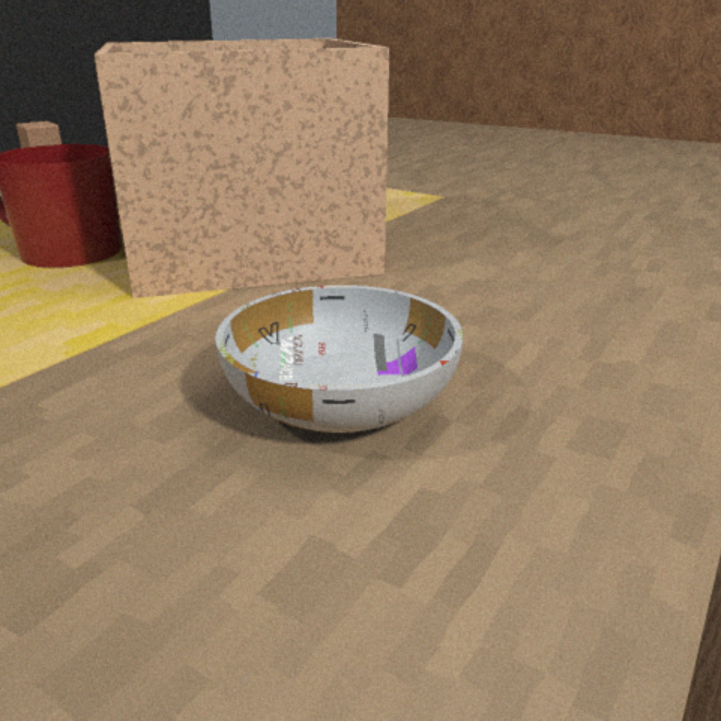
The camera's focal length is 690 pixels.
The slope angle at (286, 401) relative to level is 79 degrees.
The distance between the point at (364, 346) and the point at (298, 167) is 5.4 inches.
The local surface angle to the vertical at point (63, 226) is 3 degrees.
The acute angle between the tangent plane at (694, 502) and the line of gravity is 90 degrees.
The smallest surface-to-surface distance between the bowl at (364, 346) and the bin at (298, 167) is 4.0 inches.
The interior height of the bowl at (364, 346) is 1.1 inches.
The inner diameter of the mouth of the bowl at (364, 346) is 3.8 inches.
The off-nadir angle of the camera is 63 degrees.
